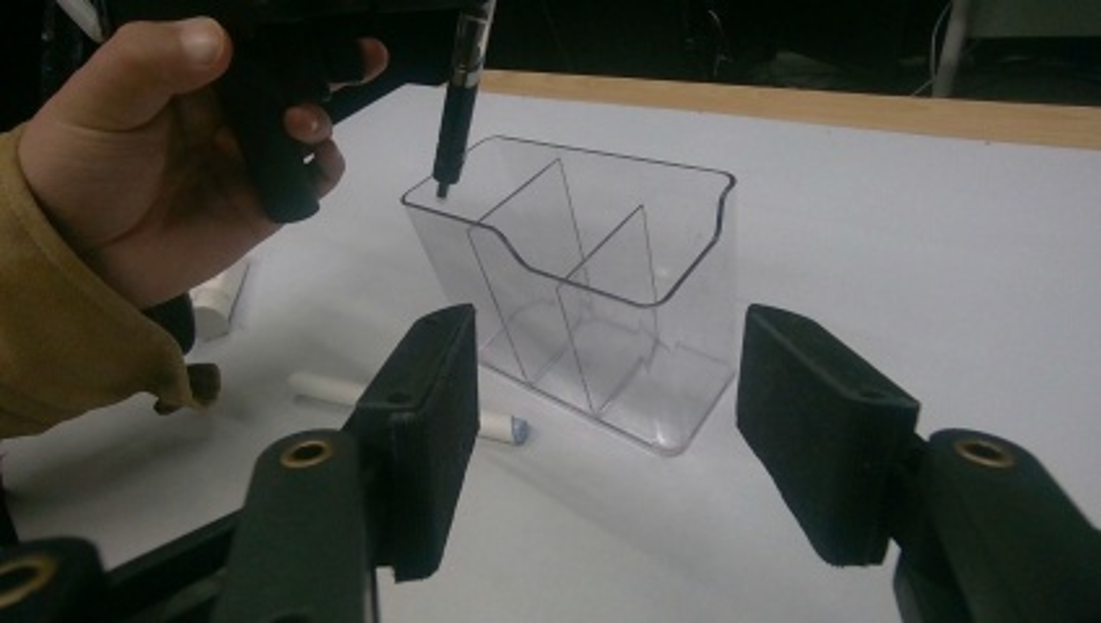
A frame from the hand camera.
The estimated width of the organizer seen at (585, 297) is 13 cm.
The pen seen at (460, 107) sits 21 cm from the camera.
